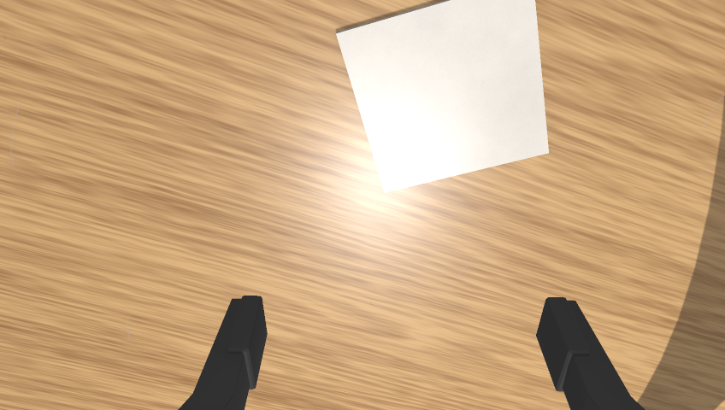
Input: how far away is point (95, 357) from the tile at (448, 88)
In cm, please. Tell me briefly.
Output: Best guess: 36.0 cm.
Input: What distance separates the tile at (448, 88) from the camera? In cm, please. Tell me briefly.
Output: 29.4 cm from the camera.
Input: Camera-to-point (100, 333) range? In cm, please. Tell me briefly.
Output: Close to 40.8 cm.
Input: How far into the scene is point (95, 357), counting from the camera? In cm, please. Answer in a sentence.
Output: It's about 42.3 cm away.
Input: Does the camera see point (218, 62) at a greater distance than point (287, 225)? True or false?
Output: False.
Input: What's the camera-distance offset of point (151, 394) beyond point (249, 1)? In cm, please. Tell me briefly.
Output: Just about 18.1 cm.
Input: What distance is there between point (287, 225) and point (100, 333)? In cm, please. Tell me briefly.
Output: Close to 19.1 cm.
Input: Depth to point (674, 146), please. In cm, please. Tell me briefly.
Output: About 31.9 cm.
